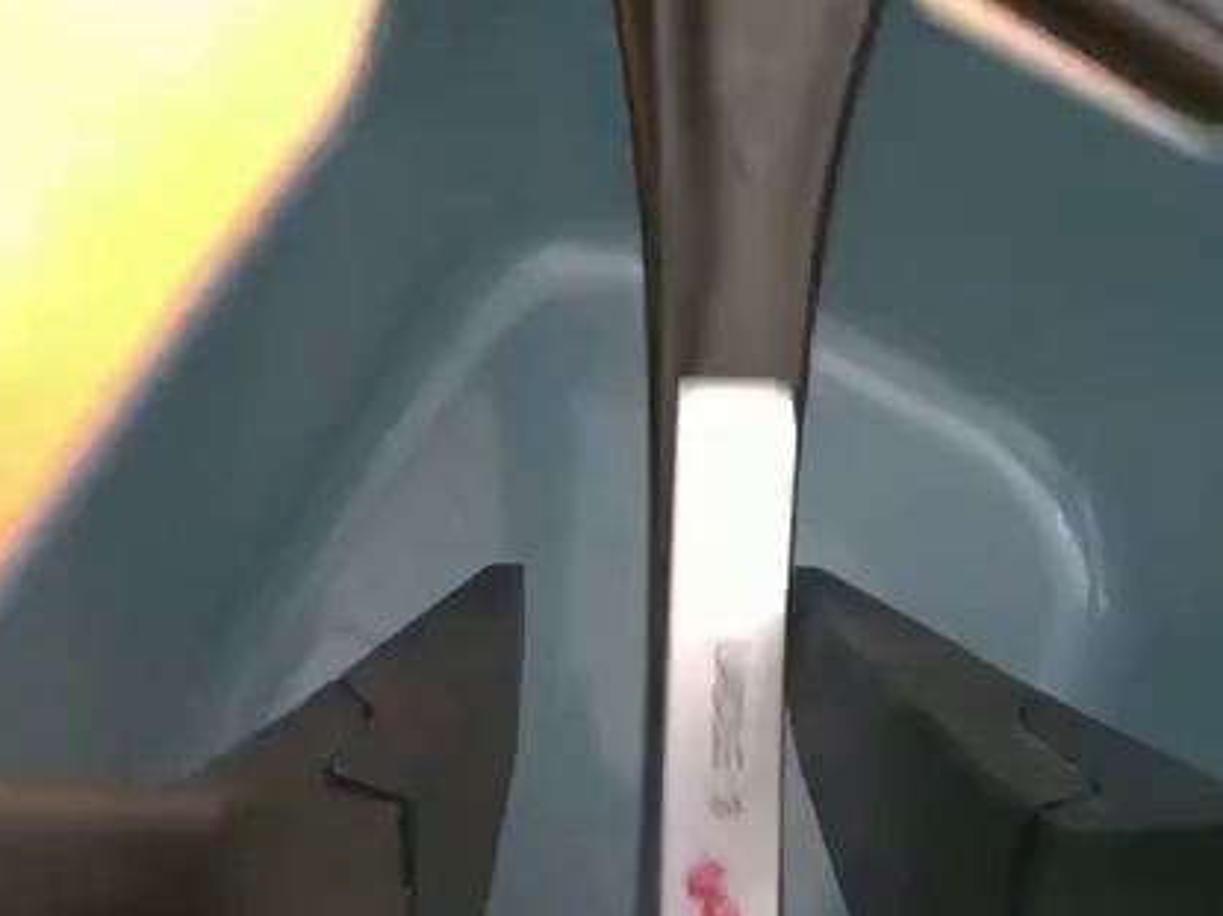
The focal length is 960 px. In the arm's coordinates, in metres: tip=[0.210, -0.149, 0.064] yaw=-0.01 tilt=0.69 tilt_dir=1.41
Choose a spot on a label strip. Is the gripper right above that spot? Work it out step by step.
Label strip: pixel (732, 675)
Going straight down, the gripper lands at: (670, 603)
Offset right in the image ≈ 0.004 m
Offset up in the image ≈ -0.009 m
Image right, in the arm's axes = (cos(yaw), sin(yaw)) = (cos(-0.01), sin(-0.01)) = (1.000, -0.010)
Image up, in the arm's axes = (-sin(yaw), cos(yaw)) = (0.010, 1.000)
Move = offset right * image right + offset up * image up = 0.004 * (1.000, -0.010) + (-0.009) * (0.010, 1.000) = (0.004, -0.009) m
Target = tip + move = (0.210, -0.149) + (0.004, -0.009) = (0.214, -0.158) m
Length of the move = sqrt(0.004^2 + (-0.009)^2) = 0.010 m
Lined up (within 0.02 m)? 0.010 < 0.02, so yes
